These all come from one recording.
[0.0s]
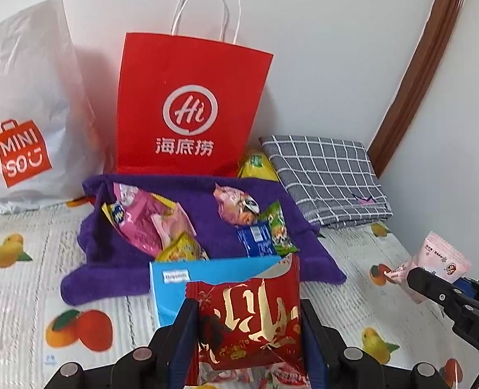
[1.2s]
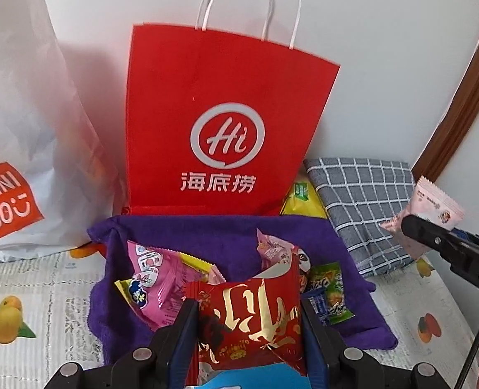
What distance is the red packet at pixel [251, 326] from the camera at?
8.7 centimeters

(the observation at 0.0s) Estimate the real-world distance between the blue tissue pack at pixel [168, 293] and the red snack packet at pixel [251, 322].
15.4 centimeters

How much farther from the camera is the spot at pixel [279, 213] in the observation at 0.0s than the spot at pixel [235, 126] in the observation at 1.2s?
9.1 centimeters

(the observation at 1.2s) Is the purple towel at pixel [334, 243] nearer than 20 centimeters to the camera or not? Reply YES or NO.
NO

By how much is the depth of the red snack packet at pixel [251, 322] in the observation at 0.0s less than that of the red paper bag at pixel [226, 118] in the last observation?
17.8 centimeters

